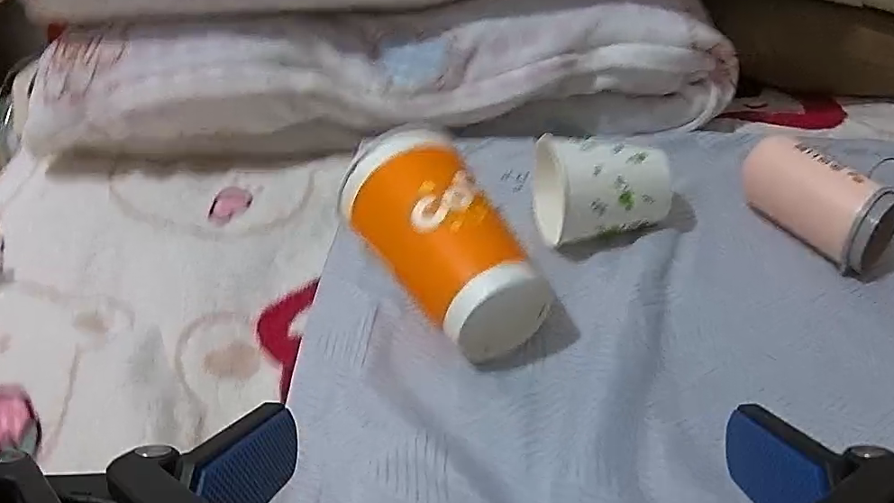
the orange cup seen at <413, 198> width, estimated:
6.7 cm
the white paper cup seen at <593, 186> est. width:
6.1 cm
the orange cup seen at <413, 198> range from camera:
37.5 cm
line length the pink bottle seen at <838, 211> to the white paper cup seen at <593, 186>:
16.2 cm
